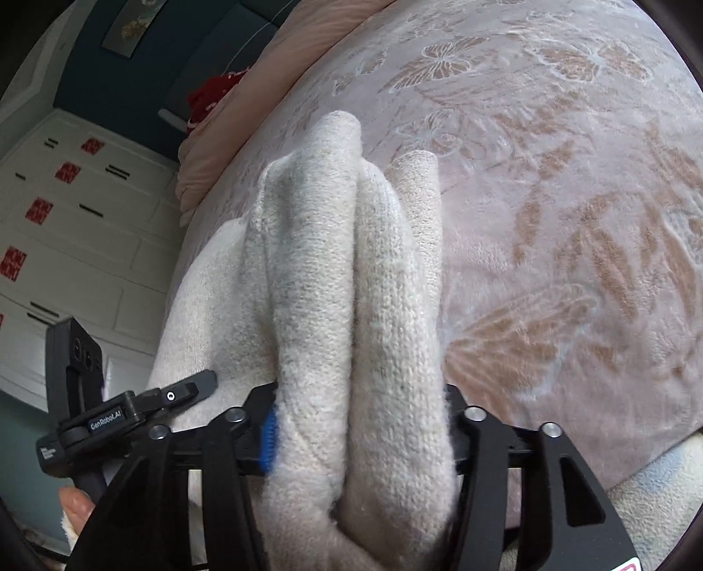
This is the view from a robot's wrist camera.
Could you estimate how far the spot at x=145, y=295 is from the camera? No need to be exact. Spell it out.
One thousand two hundred thirty-three millimetres.

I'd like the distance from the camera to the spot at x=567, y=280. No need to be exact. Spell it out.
Eighty-nine millimetres.

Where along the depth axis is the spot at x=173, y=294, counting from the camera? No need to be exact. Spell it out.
Seven hundred forty millimetres.

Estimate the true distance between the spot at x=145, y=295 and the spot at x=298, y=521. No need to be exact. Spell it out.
One thousand six hundred fifty-eight millimetres.

